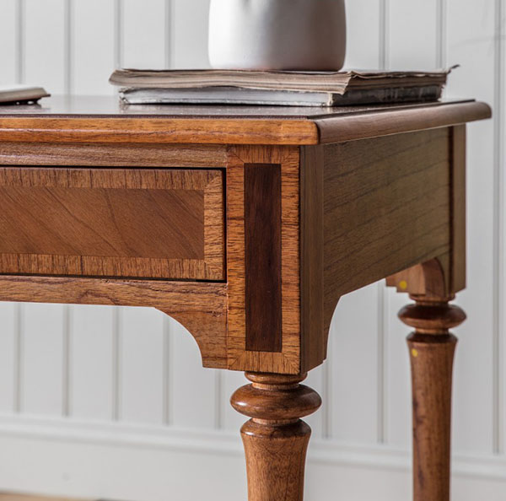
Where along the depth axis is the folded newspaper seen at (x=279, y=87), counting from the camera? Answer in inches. 49.6 inches
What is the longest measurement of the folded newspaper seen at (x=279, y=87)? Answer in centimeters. 28.0 centimeters
